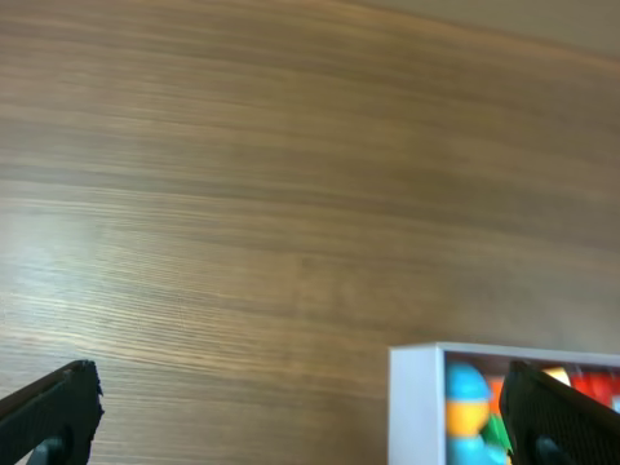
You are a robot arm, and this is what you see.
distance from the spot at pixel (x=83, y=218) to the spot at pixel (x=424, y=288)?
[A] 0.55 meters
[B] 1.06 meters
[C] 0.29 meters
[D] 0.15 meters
C

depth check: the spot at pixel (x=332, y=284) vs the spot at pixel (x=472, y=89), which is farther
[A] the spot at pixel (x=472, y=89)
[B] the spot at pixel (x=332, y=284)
A

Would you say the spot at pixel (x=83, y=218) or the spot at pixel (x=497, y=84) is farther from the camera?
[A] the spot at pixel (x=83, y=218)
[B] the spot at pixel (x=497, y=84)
B

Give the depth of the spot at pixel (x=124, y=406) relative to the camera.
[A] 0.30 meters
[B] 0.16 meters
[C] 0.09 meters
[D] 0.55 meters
A

